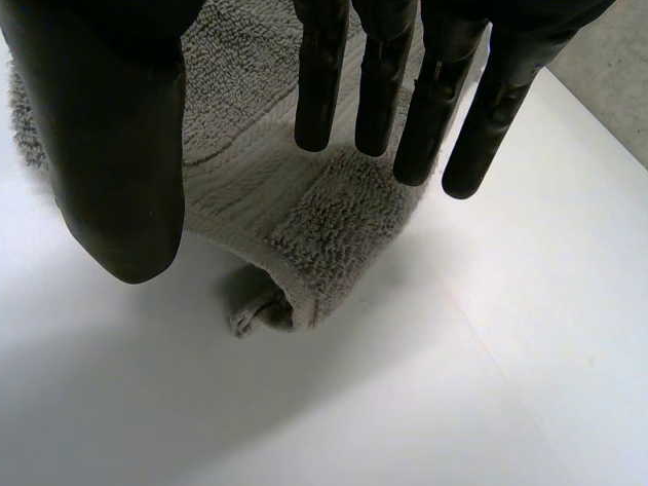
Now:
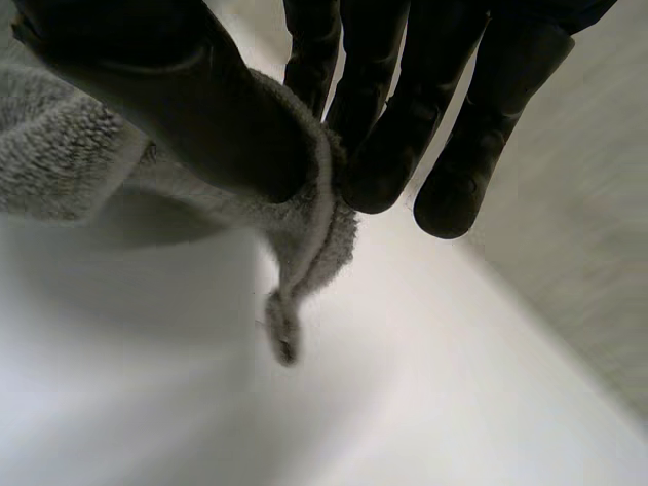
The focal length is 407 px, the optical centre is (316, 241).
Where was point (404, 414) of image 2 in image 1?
[596, 326]
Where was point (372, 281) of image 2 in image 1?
[555, 184]
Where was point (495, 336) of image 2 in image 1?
out of view
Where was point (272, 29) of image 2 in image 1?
out of view
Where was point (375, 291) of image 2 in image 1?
[559, 195]
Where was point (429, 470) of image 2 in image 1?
[628, 387]
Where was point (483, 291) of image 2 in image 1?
out of view
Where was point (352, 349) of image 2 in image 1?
[538, 250]
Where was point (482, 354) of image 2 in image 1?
out of view
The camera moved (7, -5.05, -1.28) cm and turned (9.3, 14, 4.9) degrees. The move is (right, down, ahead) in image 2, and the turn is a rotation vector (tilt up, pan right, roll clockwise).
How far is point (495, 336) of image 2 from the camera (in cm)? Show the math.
Match in image 1: out of view, so can't triangulate
Depth by eye ≈ 53.6 cm
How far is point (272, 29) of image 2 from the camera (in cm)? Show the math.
Match in image 1: out of view, so can't triangulate
Depth by eye ≈ 85.0 cm
